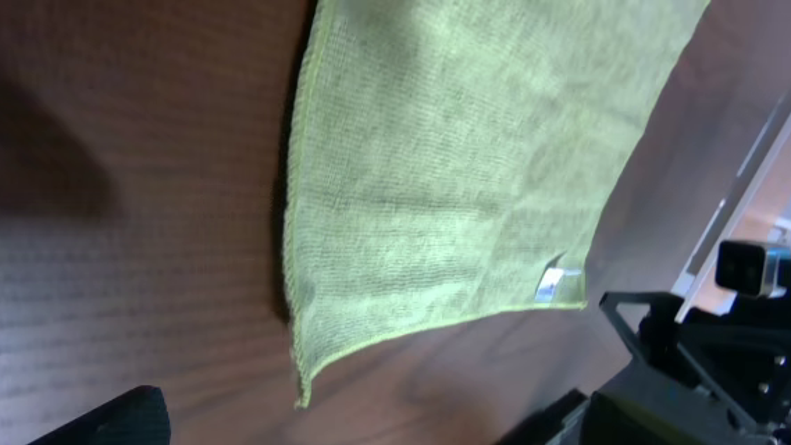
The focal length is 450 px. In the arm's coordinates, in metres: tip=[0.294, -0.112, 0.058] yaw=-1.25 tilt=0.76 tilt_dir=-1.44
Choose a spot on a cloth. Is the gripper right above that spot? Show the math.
Cloth: at (476, 102)
Going straight down, the gripper lands at: (212, 267)
Gap right in the picture ≈ 0.120 m
Gap up in the picture ≈ 0.030 m
Picture right, in the arm's axes = (cos(yaw), sin(yaw)) = (cos(-1.25), sin(-1.25)) = (0.315, -0.949)
Picture up, in the arm's axes = (-sin(yaw), cos(yaw)) = (0.949, 0.315)
Move = gap right × picture right + gap up × picture up = 0.120 × (0.315, -0.949) + 0.030 × (0.949, 0.315) = (0.066, -0.104) m
New position = tip + move = (0.294, -0.112) + (0.066, -0.104) = (0.360, -0.216) m
Length of the move = √(0.066² + (-0.104)²) = 0.123 m
Lined up (within 0.02 m)? 0.123 ≥ 0.02, so no
